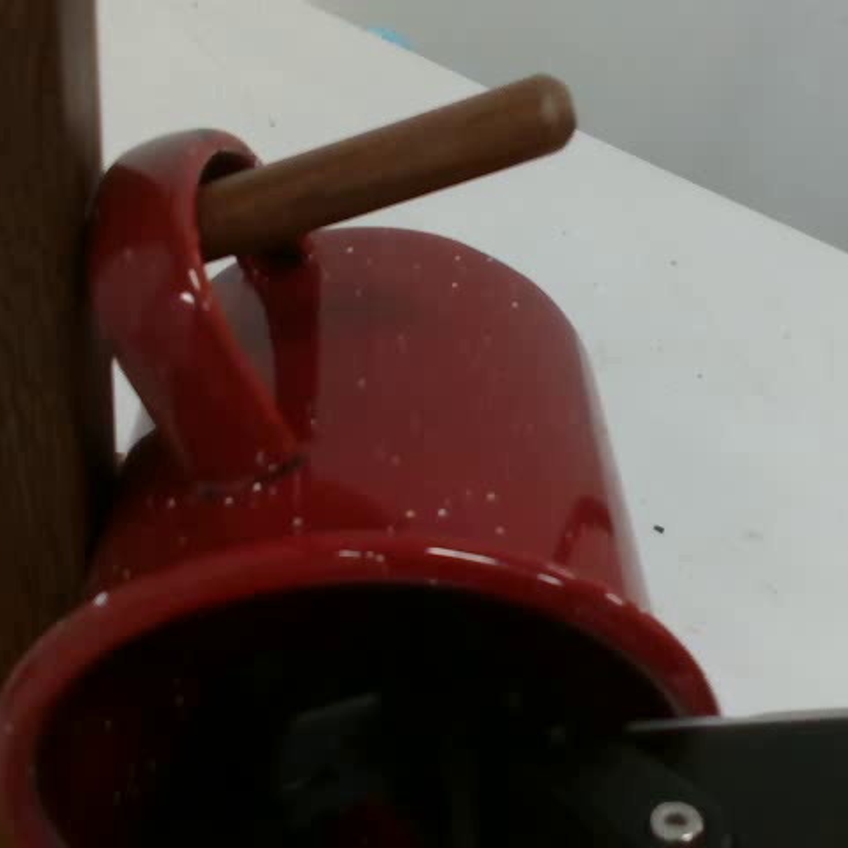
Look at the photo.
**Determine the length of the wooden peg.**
4.8 cm

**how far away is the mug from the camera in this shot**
14.3 cm

